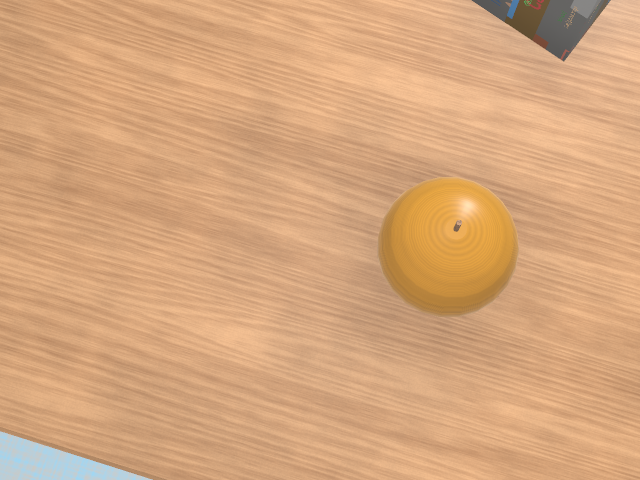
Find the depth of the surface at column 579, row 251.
About 494 mm.
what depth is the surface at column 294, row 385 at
About 476 mm.
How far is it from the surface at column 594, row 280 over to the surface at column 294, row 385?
About 159 mm.
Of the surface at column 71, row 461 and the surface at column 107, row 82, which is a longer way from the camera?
The surface at column 71, row 461.
